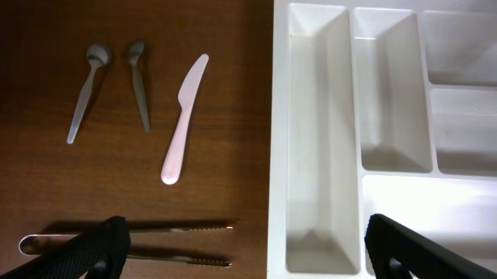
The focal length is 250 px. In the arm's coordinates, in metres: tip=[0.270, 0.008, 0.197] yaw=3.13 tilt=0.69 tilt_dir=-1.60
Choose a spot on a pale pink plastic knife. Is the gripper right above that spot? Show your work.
Pale pink plastic knife: pixel (173, 162)
Where the gripper would land: (244, 209)
Gap right in the image ≈ -0.085 m
Gap up in the image ≈ 0.053 m
Image right, in the arm's axes = (cos(yaw), sin(yaw)) = (cos(3.13), sin(3.13)) = (-1.000, 0.012)
Image up, in the arm's axes = (-sin(yaw), cos(yaw)) = (-0.012, -1.000)
Move = gap right * image right + gap up * image up = -0.085 * (-1.000, 0.012) + 0.053 * (-0.012, -1.000) = (0.084, -0.054) m
Target = tip + move = (0.270, 0.008) + (0.084, -0.054) = (0.354, -0.046) m
Length of the move = sqrt(0.084^2 + (-0.054)^2) = 0.100 m
Lined up (within 0.02 m)? 0.100 >= 0.02, so no
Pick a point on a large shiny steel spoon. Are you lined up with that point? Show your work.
Large shiny steel spoon: pixel (99, 56)
Where the gripper would land: (244, 209)
Gap right in the image ≈ -0.190 m
Gap up in the image ≈ 0.188 m
Image right, in the arm's axes = (cos(yaw), sin(yaw)) = (cos(3.13), sin(3.13)) = (-1.000, 0.012)
Image up, in the arm's axes = (-sin(yaw), cos(yaw)) = (-0.012, -1.000)
Move = gap right * image right + gap up * image up = -0.190 * (-1.000, 0.012) + 0.188 * (-0.012, -1.000) = (0.188, -0.190) m
Target = tip + move = (0.270, 0.008) + (0.188, -0.190) = (0.458, -0.182) m
Length of the move = sqrt(0.188^2 + (-0.190)^2) = 0.267 m
Lined up (within 0.02 m)? 0.267 >= 0.02, so no
